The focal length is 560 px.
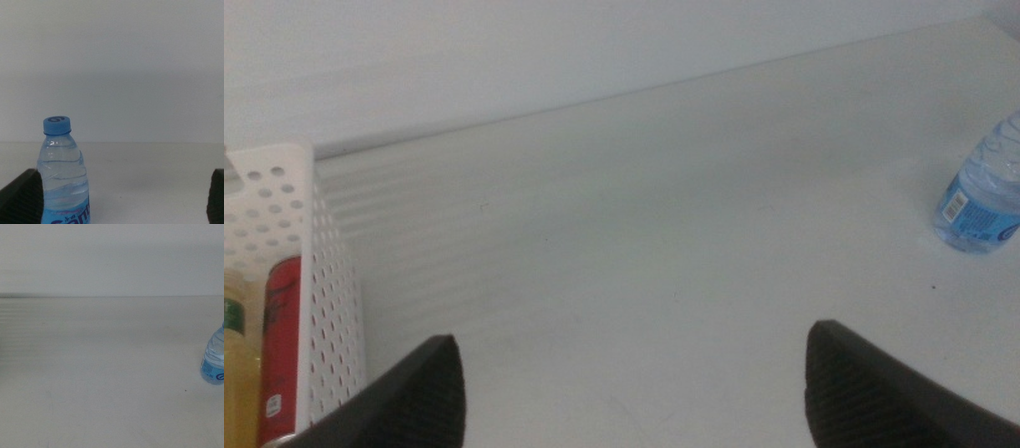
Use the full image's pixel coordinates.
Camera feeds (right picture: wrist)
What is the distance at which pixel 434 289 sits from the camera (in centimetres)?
49.1

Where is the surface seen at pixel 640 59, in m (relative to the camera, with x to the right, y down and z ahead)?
(0.020, -0.189, 0.651)

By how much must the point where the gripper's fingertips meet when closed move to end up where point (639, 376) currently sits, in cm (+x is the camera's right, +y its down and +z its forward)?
(0.9, 8.8, 31.7)

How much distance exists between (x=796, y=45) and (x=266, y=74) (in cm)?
59.0

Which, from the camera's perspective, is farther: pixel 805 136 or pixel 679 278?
pixel 805 136

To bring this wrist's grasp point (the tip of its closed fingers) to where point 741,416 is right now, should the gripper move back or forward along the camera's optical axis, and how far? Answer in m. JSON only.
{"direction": "forward", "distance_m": 0.296}

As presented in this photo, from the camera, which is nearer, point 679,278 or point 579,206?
point 679,278

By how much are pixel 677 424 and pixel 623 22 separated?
0.415 metres

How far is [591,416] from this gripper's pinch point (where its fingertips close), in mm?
317

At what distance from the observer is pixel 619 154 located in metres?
0.608

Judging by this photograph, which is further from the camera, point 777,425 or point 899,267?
point 899,267

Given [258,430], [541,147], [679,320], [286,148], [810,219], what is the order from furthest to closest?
[541,147], [810,219], [679,320], [286,148], [258,430]

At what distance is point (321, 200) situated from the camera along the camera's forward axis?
1.306 ft

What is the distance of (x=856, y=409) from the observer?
0.320ft

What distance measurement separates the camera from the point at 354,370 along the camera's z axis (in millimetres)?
398

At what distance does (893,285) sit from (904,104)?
0.273 meters

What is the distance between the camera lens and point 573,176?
584 mm

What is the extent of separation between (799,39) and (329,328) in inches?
24.28

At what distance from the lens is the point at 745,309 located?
0.477 metres

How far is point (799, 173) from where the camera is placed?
0.587m

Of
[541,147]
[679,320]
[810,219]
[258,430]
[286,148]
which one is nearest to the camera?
[258,430]

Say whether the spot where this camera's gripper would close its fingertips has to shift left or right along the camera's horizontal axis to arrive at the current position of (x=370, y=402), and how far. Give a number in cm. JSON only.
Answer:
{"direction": "left", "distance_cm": 4.3}

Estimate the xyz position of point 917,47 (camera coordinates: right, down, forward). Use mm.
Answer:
(388, -231, 745)

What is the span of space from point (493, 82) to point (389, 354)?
0.305 meters

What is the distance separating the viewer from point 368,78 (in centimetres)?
55.8

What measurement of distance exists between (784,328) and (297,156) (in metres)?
0.389

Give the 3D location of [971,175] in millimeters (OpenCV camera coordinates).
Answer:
(294, -39, 477)
